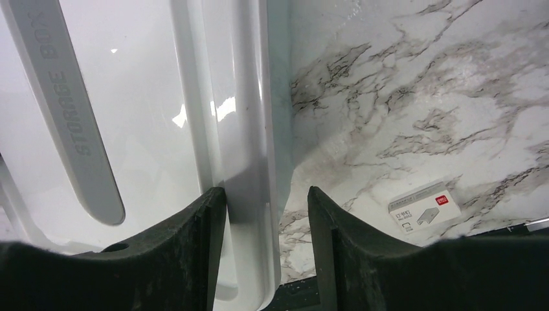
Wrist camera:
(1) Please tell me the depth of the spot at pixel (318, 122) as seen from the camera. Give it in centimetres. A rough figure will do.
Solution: 27 cm
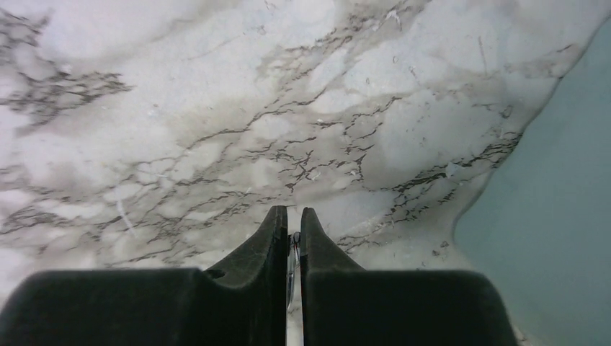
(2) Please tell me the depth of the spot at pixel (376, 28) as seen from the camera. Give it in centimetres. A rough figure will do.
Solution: 17 cm
